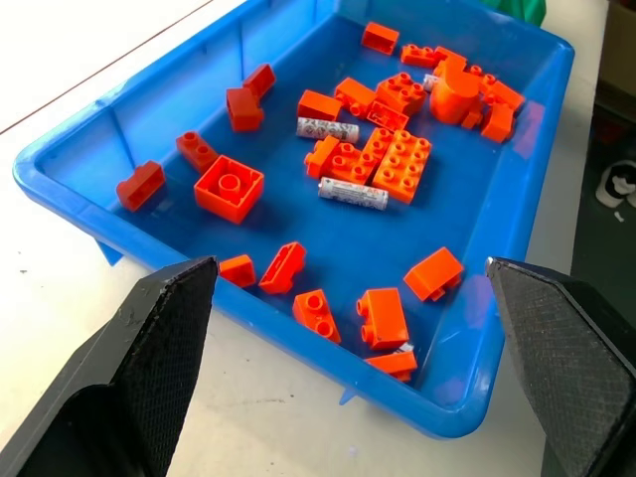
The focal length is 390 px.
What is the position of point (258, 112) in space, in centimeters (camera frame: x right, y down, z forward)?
(-4.1, -9.0, 28.0)

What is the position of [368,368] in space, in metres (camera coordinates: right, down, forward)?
(0.020, 0.051, 0.155)

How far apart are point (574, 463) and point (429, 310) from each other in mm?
168

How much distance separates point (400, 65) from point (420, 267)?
8.81 inches

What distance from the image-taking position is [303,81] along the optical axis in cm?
32.6

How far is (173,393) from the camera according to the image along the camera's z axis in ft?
0.236

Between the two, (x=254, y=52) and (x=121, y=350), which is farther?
(x=254, y=52)

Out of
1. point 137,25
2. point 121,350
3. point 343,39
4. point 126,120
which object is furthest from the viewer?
point 343,39

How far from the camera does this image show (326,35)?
0.368m

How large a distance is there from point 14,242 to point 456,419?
0.781 feet

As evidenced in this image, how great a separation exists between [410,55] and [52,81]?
292mm

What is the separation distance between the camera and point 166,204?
0.241 metres

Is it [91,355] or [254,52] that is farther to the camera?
[254,52]

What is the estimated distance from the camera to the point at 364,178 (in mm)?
270

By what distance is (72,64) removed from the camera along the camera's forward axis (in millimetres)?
287

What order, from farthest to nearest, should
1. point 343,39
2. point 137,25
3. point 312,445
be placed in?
point 343,39 > point 137,25 > point 312,445

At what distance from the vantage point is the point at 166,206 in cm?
24.1

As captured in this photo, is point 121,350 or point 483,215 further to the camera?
point 483,215

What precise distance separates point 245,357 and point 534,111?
0.914ft

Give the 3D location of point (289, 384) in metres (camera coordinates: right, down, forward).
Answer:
(-0.014, 0.074, 0.202)

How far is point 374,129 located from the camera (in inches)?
12.15

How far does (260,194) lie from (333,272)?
2.64 inches

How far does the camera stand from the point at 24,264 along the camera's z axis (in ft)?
0.686
